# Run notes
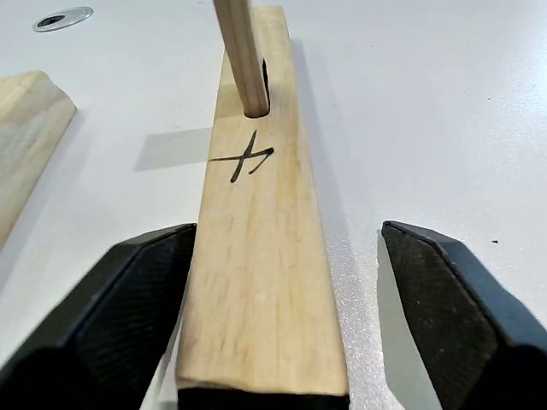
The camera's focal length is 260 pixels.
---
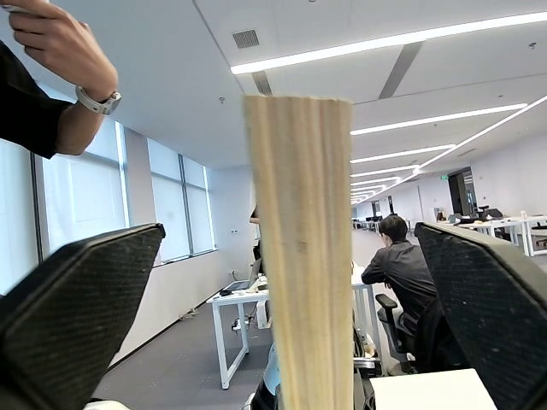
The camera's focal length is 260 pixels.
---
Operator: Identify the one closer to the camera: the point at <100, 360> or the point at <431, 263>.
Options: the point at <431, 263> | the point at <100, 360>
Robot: the point at <100, 360>
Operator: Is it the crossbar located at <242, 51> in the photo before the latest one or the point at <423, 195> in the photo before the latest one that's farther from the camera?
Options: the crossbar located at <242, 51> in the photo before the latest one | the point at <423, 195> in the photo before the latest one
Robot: the point at <423, 195> in the photo before the latest one
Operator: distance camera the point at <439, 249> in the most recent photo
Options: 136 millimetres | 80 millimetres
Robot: 80 millimetres
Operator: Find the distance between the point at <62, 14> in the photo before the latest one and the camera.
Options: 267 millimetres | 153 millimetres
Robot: 267 millimetres
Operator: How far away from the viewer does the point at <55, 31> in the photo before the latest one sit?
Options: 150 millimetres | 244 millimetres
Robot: 244 millimetres
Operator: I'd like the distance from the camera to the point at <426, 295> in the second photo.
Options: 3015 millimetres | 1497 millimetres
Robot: 1497 millimetres
